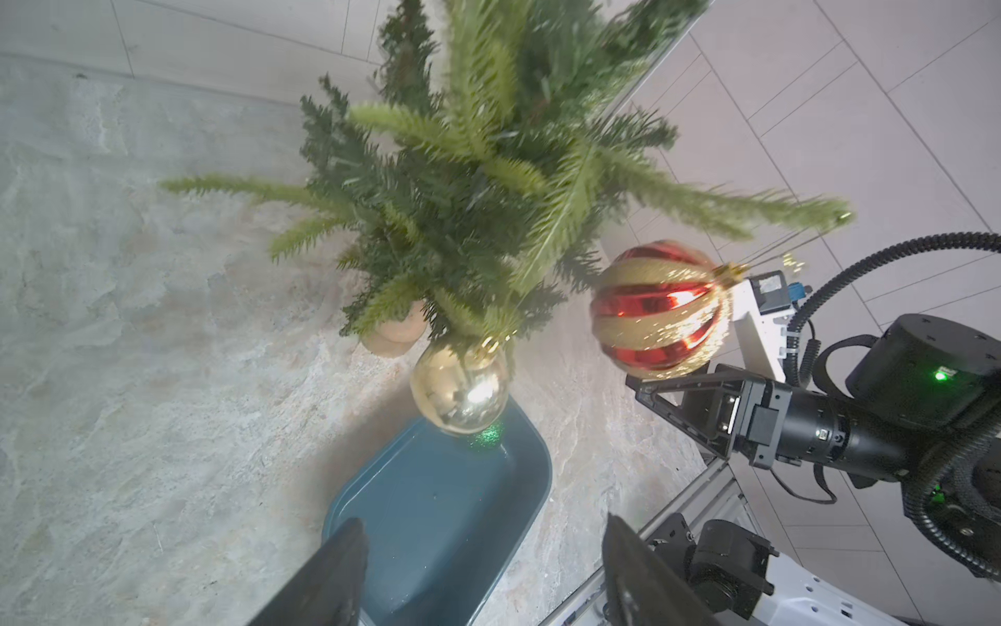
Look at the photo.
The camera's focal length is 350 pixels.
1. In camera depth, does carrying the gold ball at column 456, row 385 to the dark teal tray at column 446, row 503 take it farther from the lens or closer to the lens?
farther
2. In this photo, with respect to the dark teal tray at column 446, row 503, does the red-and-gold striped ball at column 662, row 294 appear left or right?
right
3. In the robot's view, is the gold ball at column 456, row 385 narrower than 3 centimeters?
No.
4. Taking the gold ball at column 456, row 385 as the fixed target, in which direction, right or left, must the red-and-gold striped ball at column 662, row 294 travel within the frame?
left
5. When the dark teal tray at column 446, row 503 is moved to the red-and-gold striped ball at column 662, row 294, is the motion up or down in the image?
up
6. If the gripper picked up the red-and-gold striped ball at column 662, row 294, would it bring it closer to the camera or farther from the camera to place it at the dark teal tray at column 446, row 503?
farther
